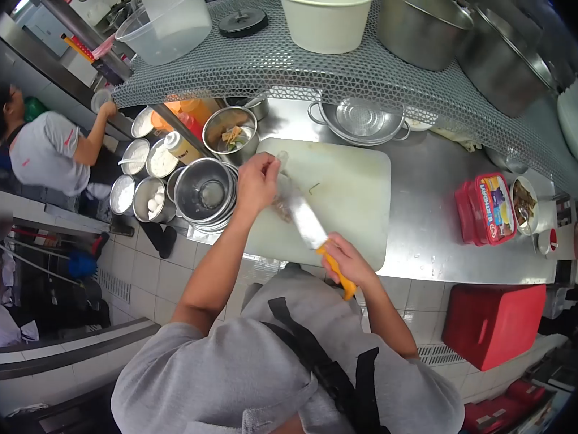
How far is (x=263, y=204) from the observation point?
1.239ft

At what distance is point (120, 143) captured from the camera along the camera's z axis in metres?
1.414

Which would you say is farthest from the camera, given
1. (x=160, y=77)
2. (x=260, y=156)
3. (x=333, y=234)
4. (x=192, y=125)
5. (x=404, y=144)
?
(x=404, y=144)

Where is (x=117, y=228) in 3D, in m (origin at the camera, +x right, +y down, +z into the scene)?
(-1.414, 0.103, 1.446)

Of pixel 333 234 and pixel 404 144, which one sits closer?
pixel 333 234

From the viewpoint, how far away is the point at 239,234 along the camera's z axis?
1.205 ft

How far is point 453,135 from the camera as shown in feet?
1.940

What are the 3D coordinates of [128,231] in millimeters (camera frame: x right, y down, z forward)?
(-1339, 123, 1510)

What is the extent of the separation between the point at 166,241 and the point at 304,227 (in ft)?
4.324

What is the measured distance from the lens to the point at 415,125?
618 mm

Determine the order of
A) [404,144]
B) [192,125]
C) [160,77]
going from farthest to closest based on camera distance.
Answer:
1. [404,144]
2. [192,125]
3. [160,77]

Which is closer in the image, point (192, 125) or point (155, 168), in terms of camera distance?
point (192, 125)

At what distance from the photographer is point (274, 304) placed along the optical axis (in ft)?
0.947

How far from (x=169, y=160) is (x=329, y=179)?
1.746ft

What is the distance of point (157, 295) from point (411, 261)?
1746mm

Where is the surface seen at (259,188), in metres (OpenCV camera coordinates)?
(-0.051, -0.049, 0.373)

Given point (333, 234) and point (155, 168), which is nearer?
point (333, 234)

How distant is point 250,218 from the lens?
371mm

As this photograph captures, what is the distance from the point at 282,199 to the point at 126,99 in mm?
393

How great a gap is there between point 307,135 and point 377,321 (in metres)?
0.658

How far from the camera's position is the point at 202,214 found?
536 millimetres

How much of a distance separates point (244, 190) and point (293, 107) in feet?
1.610

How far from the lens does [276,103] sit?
0.726 metres
